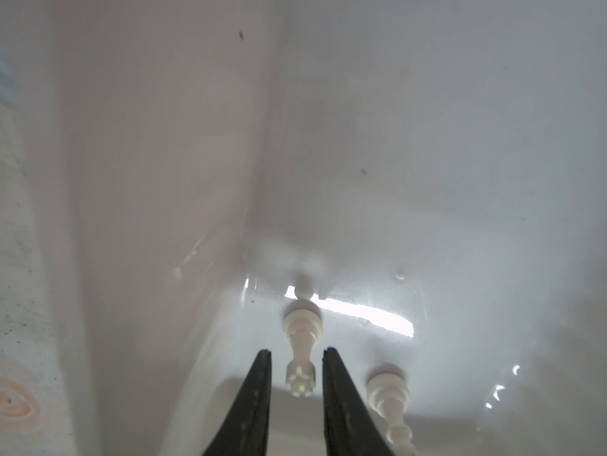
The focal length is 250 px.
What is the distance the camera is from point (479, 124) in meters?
0.084

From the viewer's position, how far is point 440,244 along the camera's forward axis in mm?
101

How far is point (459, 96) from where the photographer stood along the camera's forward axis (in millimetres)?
81

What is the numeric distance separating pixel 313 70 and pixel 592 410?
0.501 feet

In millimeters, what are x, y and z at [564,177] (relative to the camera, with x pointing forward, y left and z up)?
(90, -91, 16)

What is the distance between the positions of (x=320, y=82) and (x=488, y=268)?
93mm

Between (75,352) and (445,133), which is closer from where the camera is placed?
(445,133)

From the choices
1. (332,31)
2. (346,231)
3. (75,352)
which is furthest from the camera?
(75,352)

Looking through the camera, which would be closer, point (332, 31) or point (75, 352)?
point (332, 31)

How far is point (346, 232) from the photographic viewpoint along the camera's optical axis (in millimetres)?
100

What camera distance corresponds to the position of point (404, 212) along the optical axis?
9.7 cm

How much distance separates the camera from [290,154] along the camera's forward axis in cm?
8.9

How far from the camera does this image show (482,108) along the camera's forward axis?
82mm

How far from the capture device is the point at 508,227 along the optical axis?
0.320 feet

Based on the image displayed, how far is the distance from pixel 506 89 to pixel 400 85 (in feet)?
0.108

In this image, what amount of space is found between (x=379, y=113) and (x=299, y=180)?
3.4 cm

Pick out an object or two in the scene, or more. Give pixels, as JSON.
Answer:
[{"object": "white tray", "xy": [179, 158]}]

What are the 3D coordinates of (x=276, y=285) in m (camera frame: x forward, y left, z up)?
(0.110, 0.012, -0.022)
